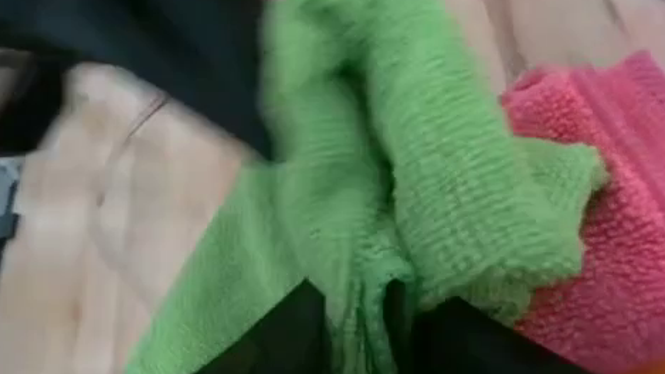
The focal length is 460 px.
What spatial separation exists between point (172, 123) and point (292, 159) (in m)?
0.283

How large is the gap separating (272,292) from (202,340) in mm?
31

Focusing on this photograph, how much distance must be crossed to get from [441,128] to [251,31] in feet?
0.143

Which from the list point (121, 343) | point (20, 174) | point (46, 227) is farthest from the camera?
point (20, 174)

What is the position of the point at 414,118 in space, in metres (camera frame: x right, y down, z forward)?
(0.017, -0.014, 0.096)

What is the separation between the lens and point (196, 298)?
0.137 m

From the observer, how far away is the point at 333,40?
4.25 inches

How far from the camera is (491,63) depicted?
0.742 feet

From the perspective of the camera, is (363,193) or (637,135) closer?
(363,193)

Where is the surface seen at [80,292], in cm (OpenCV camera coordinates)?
(-19.6, 8.2, 35.2)

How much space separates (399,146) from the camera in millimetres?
96

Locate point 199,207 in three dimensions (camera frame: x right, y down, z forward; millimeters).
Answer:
(-89, 14, 307)

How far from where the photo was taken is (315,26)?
107 mm

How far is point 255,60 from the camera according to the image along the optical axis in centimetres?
9.6

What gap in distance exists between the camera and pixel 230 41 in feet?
0.313

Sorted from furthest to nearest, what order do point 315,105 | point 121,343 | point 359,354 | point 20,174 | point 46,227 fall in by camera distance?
1. point 20,174
2. point 46,227
3. point 121,343
4. point 315,105
5. point 359,354

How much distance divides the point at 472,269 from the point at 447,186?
0.055 feet

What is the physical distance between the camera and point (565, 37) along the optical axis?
8.27 inches

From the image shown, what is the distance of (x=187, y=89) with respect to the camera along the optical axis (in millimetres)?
100

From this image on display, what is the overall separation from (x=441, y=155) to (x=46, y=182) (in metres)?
0.467

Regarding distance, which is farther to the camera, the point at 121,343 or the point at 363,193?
the point at 121,343

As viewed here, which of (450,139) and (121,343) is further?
(121,343)

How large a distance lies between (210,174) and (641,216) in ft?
0.838
